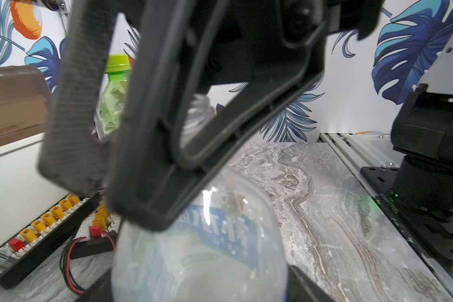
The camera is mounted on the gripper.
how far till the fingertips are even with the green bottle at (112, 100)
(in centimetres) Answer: 18.0
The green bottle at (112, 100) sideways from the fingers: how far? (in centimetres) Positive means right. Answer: -10.9
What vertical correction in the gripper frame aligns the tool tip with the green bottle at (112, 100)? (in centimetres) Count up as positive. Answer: 4.7
